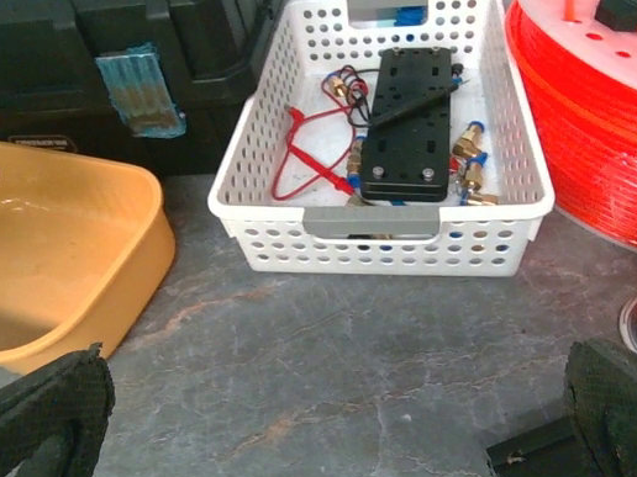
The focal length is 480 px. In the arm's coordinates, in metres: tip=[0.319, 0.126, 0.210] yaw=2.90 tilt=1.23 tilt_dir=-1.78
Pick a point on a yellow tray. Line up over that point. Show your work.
Yellow tray: pixel (47, 263)
Going straight down, the gripper lands: below the picture
Offset right in the picture: about -0.255 m
Offset up in the picture: about 0.196 m
Picture right, in the arm's axes = (cos(yaw), sin(yaw)) = (cos(2.90), sin(2.90)) = (-0.971, 0.239)
Picture up, in the arm's axes = (-sin(yaw), cos(yaw)) = (-0.239, -0.971)
Move = offset right * picture right + offset up * picture up = -0.255 * (-0.971, 0.239) + 0.196 * (-0.239, -0.971) = (0.201, -0.251) m
Goal = tip + move = (0.319, 0.126) + (0.201, -0.251) = (0.520, -0.125) m
Distance to move = sqrt(0.201^2 + (-0.251)^2) = 0.322 m
Lined up already (within 0.02 m)? 0.322 >= 0.02, so no
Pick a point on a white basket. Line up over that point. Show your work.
White basket: pixel (291, 237)
Going straight down, the gripper lands: below the picture
Offset right in the picture: about -0.039 m
Offset up in the picture: about 0.161 m
Picture right, in the arm's axes = (cos(yaw), sin(yaw)) = (cos(2.90), sin(2.90)) = (-0.971, 0.239)
Picture up, in the arm's axes = (-sin(yaw), cos(yaw)) = (-0.239, -0.971)
Move = offset right * picture right + offset up * picture up = -0.039 * (-0.971, 0.239) + 0.161 * (-0.239, -0.971) = (-0.001, -0.166) m
Goal = tip + move = (0.319, 0.126) + (-0.001, -0.166) = (0.318, -0.040) m
Distance to move = sqrt((-0.001)^2 + (-0.166)^2) = 0.166 m
Lined up already (within 0.02 m)? 0.166 >= 0.02, so no
